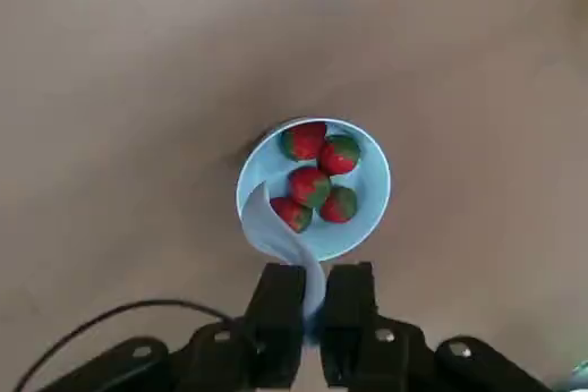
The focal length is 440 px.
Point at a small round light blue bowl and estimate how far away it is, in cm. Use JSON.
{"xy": [326, 239], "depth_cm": 36.5}
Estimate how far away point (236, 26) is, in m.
0.326
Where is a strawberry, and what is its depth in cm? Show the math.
Position in the image: (301, 142)
Endpoints: (281, 141), (323, 141)
Apparent size = 323 - 281 = 42 px
Physical size ~ 3.2 cm
Distance = focal length * physical size / apparent size = 440 * 3.2 / 42 = 33.5 cm
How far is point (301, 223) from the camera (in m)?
0.351
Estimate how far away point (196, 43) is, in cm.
32.2
